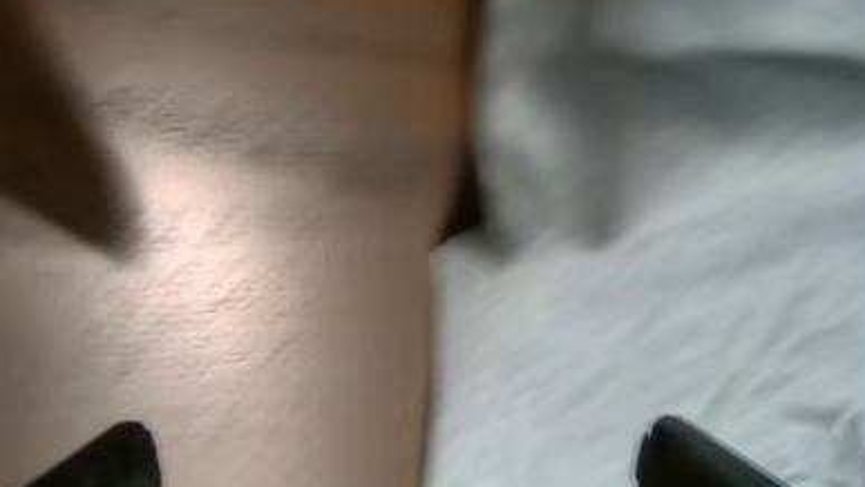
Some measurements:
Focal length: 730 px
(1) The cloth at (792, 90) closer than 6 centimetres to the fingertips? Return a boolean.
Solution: false
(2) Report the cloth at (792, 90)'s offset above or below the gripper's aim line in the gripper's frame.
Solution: up by 3.3 centimetres
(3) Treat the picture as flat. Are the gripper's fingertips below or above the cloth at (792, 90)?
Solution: below
